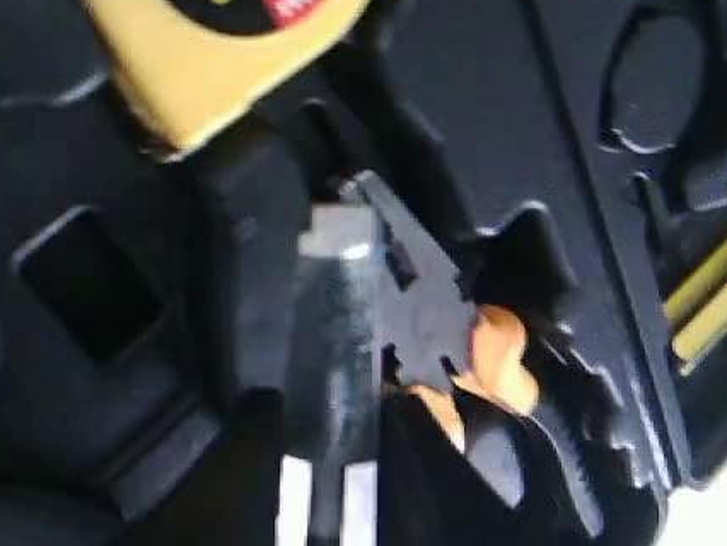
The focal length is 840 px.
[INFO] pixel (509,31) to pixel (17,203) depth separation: 1.4 inches.
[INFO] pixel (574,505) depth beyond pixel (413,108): 3.5 inches.
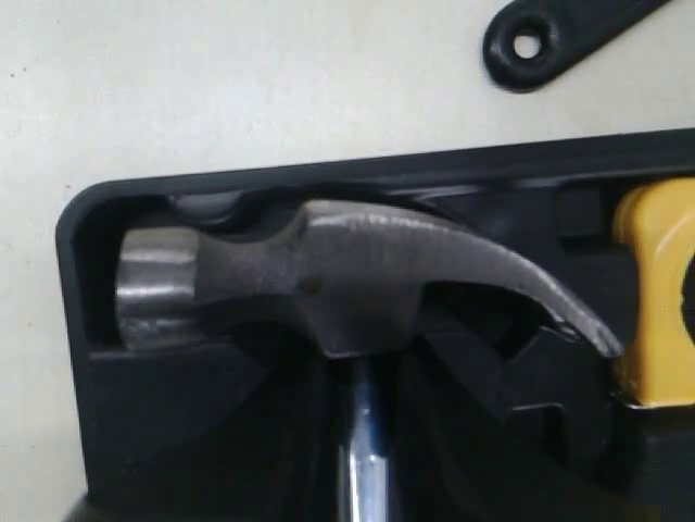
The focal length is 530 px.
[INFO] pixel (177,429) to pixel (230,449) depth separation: 2.5 inches.
